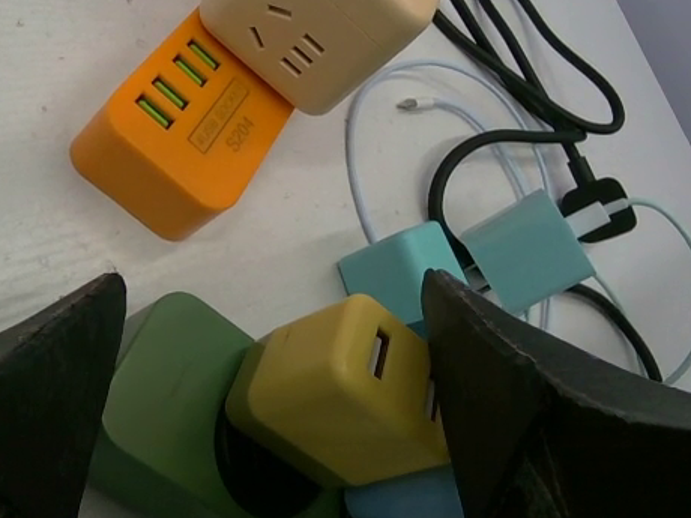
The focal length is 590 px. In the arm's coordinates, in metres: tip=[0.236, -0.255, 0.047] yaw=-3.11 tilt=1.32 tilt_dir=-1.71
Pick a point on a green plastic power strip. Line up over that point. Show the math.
Green plastic power strip: at (168, 409)
Where the gripper would land: (185, 321)
Error right in the picture ≈ -0.017 m
Error up in the picture ≈ -0.028 m
Picture right, in the arm's axes = (cos(yaw), sin(yaw)) = (cos(-3.11), sin(-3.11)) = (-1.000, -0.032)
Picture up, in the arm's axes = (-sin(yaw), cos(yaw)) = (0.032, -1.000)
Move = error right · picture right + error up · picture up = -0.017 · (-1.000, -0.032) + (-0.028) · (0.032, -1.000) = (0.016, 0.029) m
Target = tip + move = (0.236, -0.255) + (0.016, 0.029) = (0.252, -0.226) m
Distance to move = √(0.016² + 0.029²) = 0.033 m
Lined up already (within 0.02 m)? 0.033 ≥ 0.02, so no
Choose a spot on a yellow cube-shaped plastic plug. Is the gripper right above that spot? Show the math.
Yellow cube-shaped plastic plug: at (334, 401)
Where the gripper would land: (185, 321)
Error right in the picture ≈ 0.002 m
Error up in the picture ≈ -0.029 m
Picture right, in the arm's axes = (cos(yaw), sin(yaw)) = (cos(-3.11), sin(-3.11)) = (-1.000, -0.032)
Picture up, in the arm's axes = (-sin(yaw), cos(yaw)) = (0.032, -1.000)
Move = error right · picture right + error up · picture up = 0.002 · (-1.000, -0.032) + (-0.029) · (0.032, -1.000) = (-0.003, 0.029) m
Target = tip + move = (0.236, -0.255) + (-0.003, 0.029) = (0.233, -0.226) m
Distance to move = √((-0.003)² + 0.029²) = 0.029 m
Lined up (within 0.02 m)? 0.029 ≥ 0.02, so no
